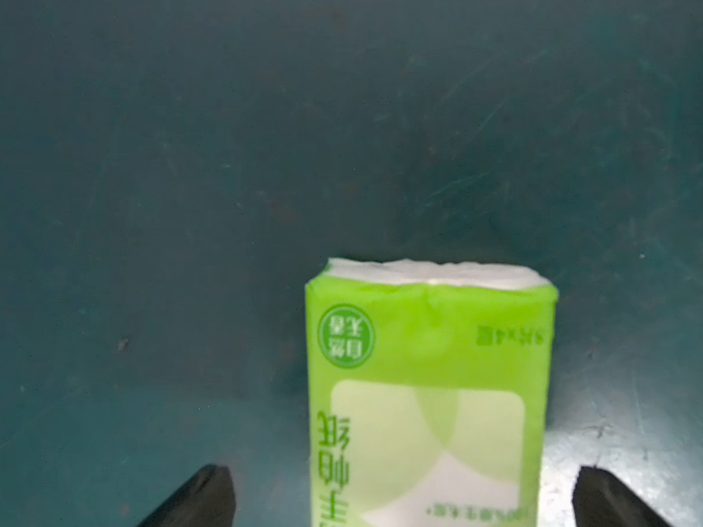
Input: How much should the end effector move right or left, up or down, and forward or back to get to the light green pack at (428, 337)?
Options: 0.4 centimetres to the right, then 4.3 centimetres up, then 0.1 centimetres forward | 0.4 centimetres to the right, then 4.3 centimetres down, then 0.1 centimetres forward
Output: 0.4 centimetres to the right, then 4.3 centimetres up, then 0.1 centimetres forward
